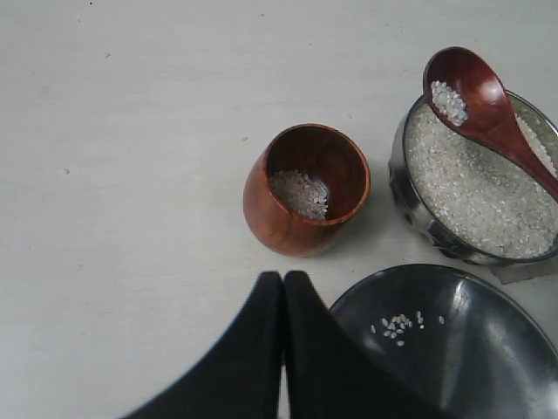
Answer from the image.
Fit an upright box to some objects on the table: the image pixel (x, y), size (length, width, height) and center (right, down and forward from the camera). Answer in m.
- brown wooden cup: [322, 152]; [0.073, 0.065, 0.078]; [0.013, -0.006, 0.283] m

